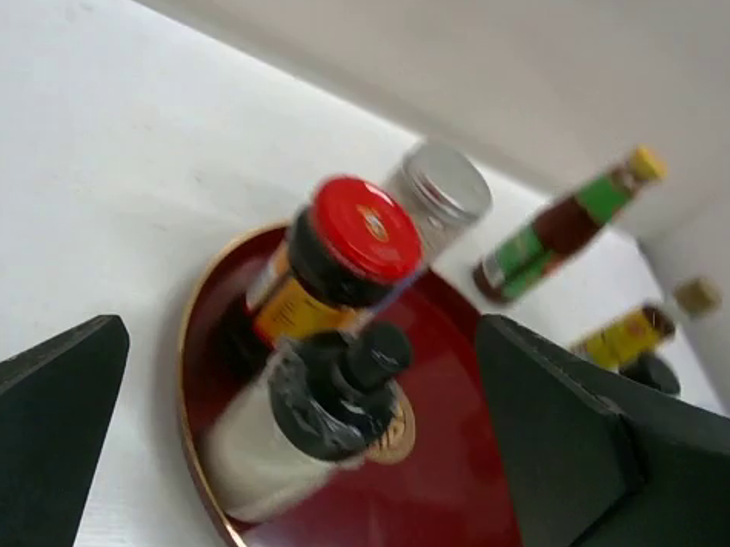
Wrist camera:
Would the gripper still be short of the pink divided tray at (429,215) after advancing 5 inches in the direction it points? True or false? Not in this picture.
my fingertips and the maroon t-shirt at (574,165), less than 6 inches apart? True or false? Not in this picture.
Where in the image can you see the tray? (437,501)
